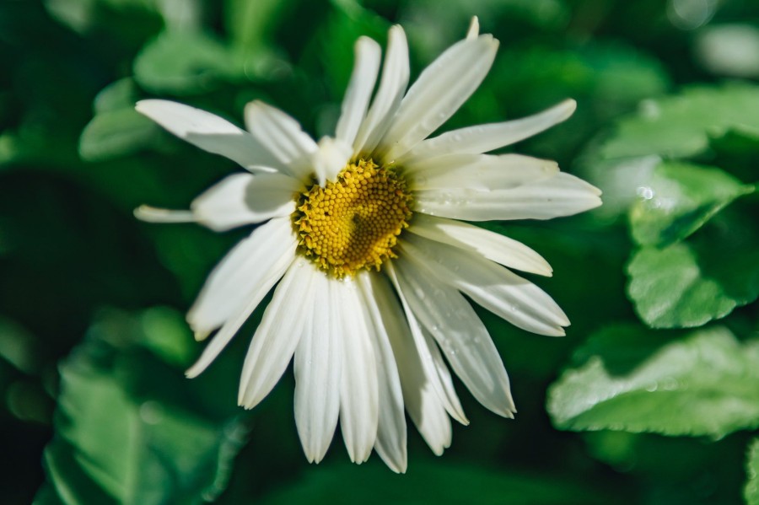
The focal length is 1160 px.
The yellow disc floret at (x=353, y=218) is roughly 1.8 cm across.
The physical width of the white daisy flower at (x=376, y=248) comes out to 6.6 cm.
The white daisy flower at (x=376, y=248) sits 17.6 cm from the camera.
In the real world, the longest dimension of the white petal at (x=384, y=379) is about 2.9 cm.
